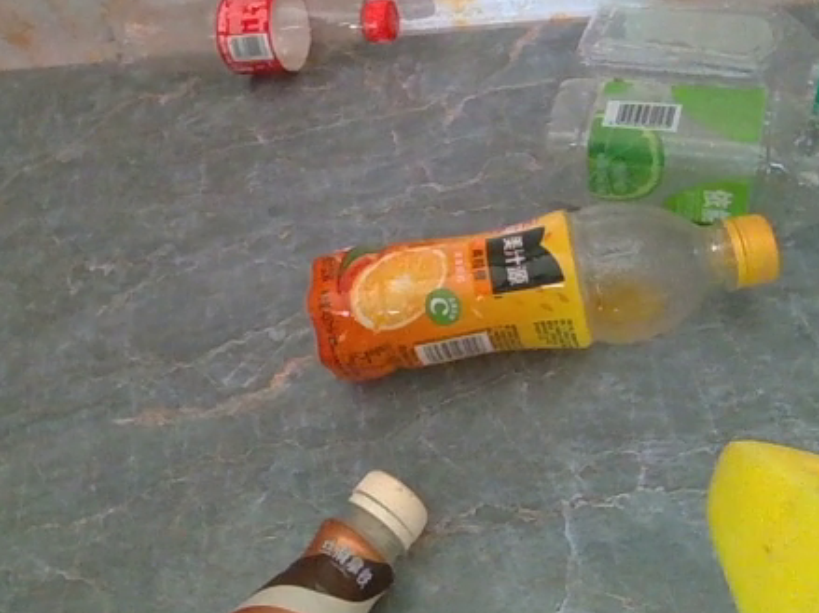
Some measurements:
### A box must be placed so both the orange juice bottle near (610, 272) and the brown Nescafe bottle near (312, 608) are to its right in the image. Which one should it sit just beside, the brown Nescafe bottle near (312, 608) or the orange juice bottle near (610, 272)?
The brown Nescafe bottle.

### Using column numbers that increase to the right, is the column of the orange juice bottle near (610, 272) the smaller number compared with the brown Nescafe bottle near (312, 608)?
No.

